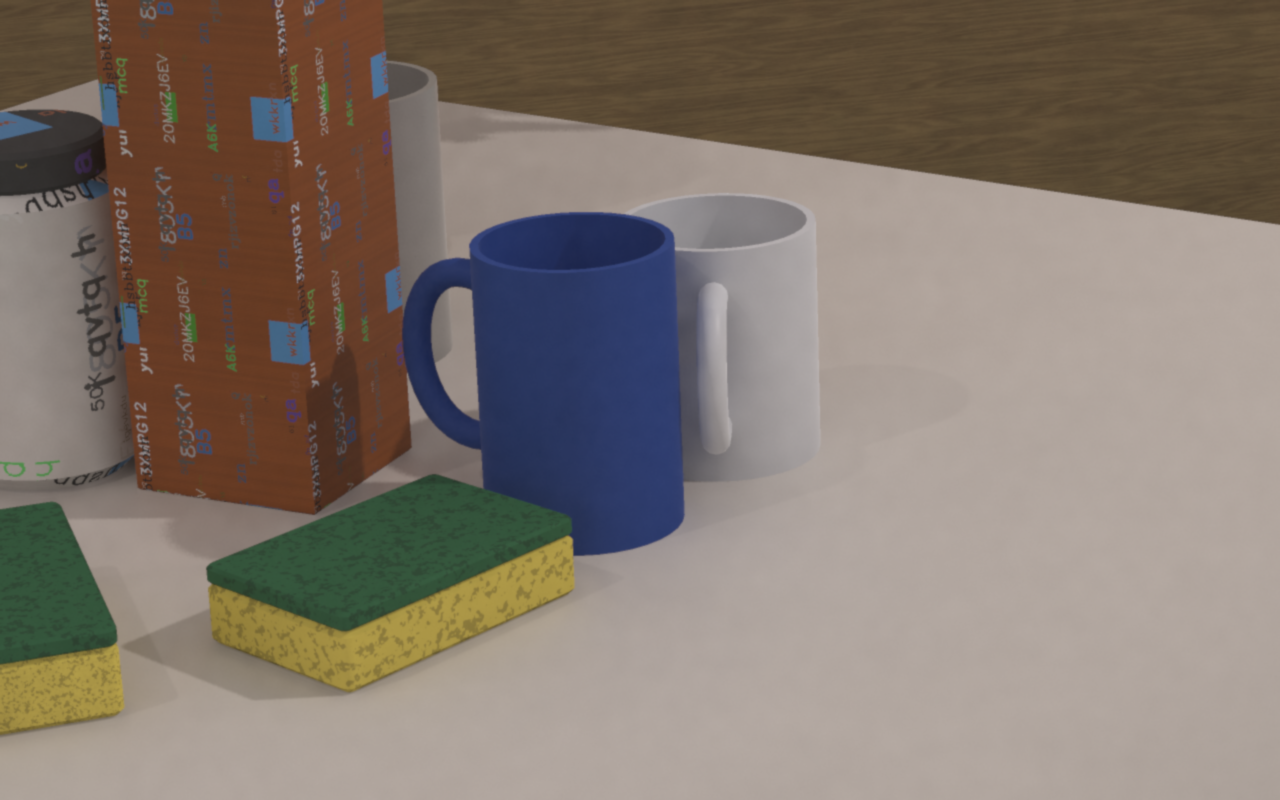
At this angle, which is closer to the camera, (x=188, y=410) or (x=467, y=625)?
(x=467, y=625)

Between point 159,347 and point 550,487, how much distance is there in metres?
0.15

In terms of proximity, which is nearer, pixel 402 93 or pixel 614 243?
pixel 614 243

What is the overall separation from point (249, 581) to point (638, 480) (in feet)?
0.47

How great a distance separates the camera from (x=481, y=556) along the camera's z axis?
3.375ft

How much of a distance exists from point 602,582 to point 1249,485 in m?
0.23

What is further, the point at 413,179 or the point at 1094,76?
the point at 1094,76

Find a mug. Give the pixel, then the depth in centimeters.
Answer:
(744, 332), 113.5 centimeters

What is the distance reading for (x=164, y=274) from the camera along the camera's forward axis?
3.711 ft

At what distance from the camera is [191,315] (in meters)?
1.13

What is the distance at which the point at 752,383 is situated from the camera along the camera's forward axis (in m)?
1.14

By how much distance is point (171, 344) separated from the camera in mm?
1139

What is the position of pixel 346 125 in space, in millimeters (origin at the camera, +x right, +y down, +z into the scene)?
(-99, -93, 1126)

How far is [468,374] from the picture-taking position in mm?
1269

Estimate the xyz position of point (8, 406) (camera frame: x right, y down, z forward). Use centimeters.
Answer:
(-21.9, 0.2, 115.4)

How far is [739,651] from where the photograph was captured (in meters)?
1.02

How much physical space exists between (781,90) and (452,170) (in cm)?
238.4

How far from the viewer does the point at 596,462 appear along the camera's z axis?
1084 millimetres
